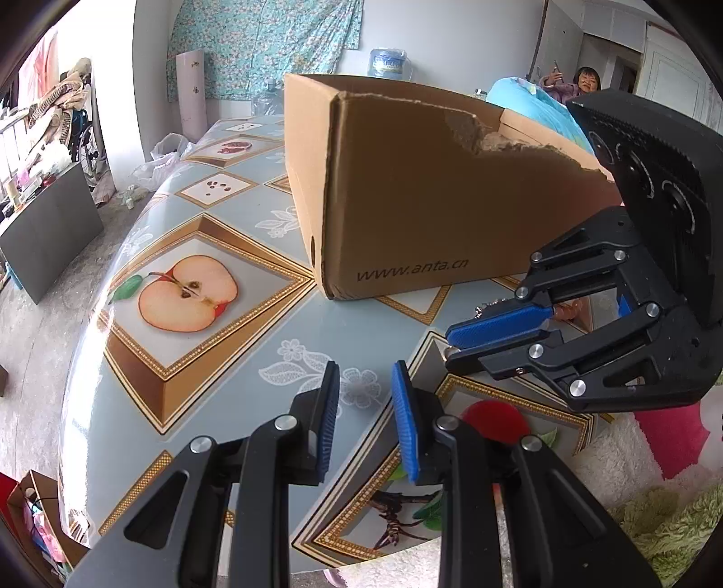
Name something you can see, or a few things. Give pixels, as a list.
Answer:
- glossy desk (91, 326)

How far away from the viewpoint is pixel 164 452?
8.9 centimetres

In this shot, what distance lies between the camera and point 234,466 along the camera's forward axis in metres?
0.066

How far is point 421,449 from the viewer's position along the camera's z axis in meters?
0.071

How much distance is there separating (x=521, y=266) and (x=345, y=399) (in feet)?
0.565

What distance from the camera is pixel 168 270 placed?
159 millimetres

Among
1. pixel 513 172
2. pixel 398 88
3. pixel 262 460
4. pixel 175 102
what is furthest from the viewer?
pixel 175 102

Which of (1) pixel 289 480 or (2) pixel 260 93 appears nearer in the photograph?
(1) pixel 289 480

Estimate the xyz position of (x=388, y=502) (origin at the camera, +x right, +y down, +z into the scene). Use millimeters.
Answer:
(11, 85, 97)

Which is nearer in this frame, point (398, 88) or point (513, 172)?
point (513, 172)

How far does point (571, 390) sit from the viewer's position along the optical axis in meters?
0.082

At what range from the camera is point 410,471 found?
0.069m

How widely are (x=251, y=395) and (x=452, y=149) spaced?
14.5 cm

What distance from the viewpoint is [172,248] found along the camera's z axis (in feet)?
0.567

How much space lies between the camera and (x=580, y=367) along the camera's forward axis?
8.7 cm

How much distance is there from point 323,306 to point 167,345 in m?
0.095

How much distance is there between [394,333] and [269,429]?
0.096 m

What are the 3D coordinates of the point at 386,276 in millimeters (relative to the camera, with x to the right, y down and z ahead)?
(14, -16, 158)
